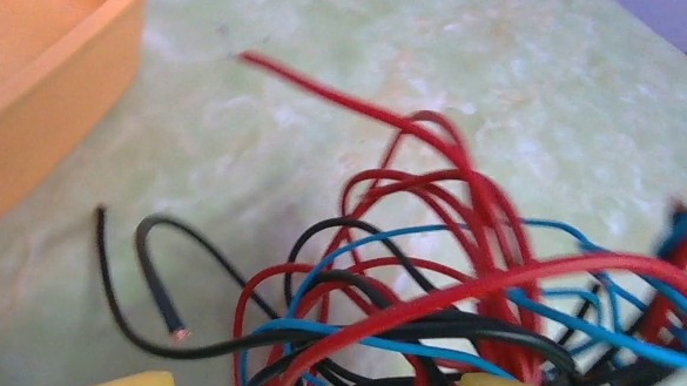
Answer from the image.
Seen from the wrist camera, the orange plastic tray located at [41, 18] is offset from the fingertips by 5.2 inches to the left.
In the eye-in-hand camera, the up/down gap between the gripper's aim and the orange plastic tray is 2.0 inches up.
Counting only the direction the gripper points, the orange plastic tray is ahead of the jaw tips by 6.5 inches.
